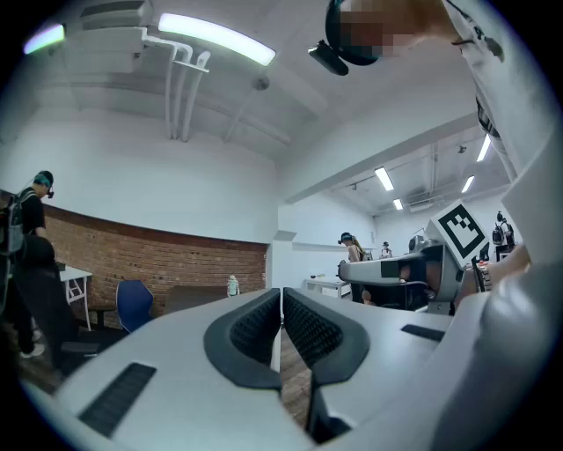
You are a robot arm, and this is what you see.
Relative to the camera, the point at (157, 232) sits at a depth of 4.8 ft.
From where the picture was taken, the point at (252, 128) is about 6.8 ft away.
The point at (276, 280) is at a depth of 7.2 ft.
Seen from the camera, the point at (268, 271) lies at a depth of 7.5 ft.
The picture puts the point at (179, 238) at a depth of 5.4 ft.
